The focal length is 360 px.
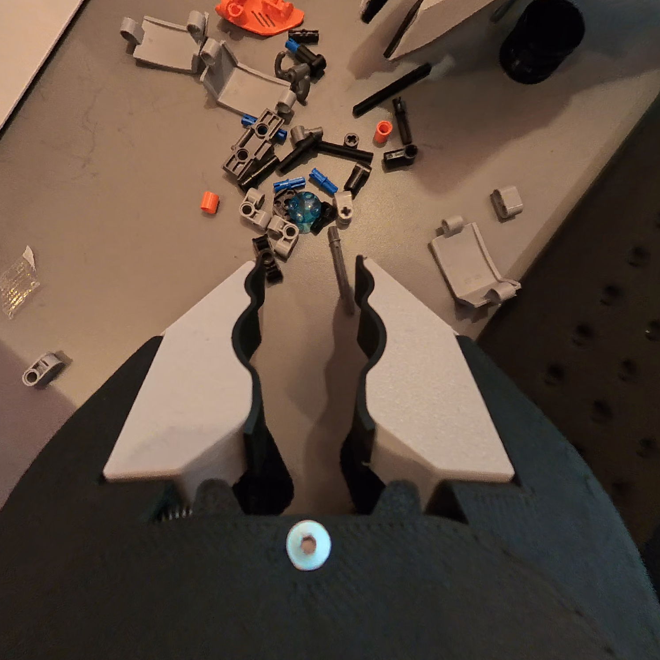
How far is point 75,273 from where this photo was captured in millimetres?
165

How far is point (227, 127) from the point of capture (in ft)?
0.562

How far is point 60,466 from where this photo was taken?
6.3 centimetres

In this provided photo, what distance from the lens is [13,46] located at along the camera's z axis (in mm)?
161

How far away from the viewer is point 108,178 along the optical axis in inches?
6.57

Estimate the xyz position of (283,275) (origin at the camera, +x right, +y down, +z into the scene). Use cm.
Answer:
(-2.4, -2.8, 17.1)

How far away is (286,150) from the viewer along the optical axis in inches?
6.82

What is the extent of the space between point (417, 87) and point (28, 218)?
0.209 metres

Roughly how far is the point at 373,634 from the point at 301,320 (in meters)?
0.134

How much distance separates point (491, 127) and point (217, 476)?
0.664 ft

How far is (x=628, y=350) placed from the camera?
15.9cm

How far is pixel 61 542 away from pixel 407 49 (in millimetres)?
200

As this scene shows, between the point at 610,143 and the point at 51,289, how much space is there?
291mm

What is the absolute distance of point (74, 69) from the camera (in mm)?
166

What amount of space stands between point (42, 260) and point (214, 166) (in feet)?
0.316

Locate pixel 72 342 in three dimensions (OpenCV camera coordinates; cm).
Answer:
(-12.4, 0.5, 16.4)

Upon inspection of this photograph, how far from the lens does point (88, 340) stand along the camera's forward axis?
16.5cm

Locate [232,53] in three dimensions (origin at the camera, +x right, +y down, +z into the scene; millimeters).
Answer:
(-53, -148, 172)
